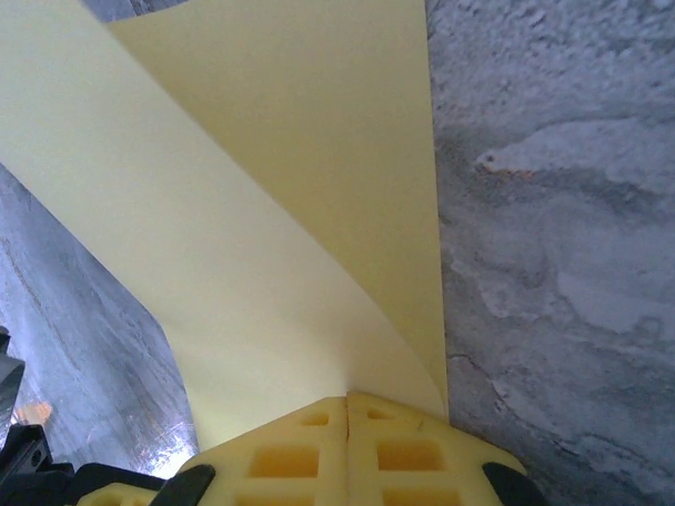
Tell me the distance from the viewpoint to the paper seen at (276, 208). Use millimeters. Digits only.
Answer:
92
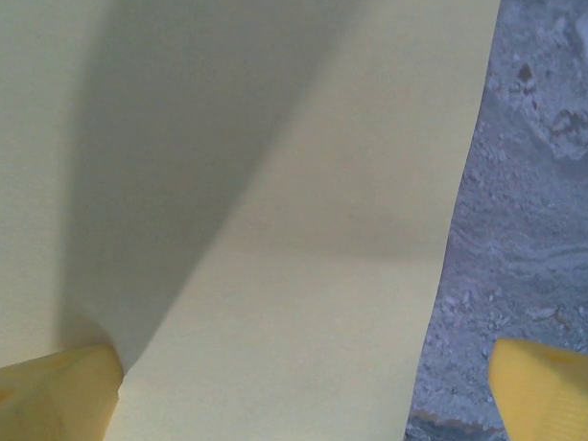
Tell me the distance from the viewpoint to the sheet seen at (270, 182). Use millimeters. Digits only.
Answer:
96
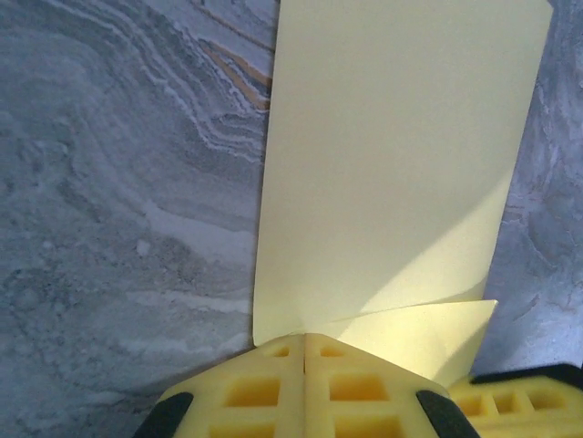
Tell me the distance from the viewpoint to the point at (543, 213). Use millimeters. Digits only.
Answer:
159
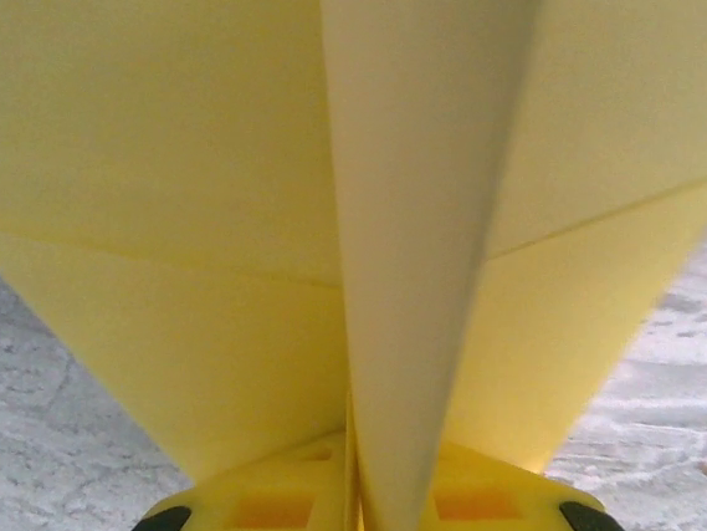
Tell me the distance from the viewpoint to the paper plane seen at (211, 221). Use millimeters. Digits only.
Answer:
78
